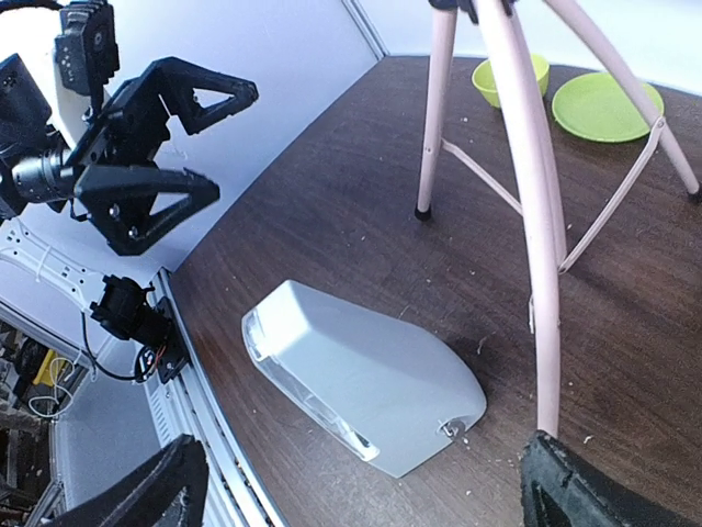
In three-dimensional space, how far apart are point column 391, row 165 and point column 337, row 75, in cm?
40.4 centimetres
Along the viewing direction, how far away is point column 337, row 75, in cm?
79.6 centimetres
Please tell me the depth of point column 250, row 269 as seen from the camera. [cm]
56.7 centimetres
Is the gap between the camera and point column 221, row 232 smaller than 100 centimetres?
yes
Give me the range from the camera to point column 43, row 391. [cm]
72.9 centimetres
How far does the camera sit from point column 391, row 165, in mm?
534 millimetres
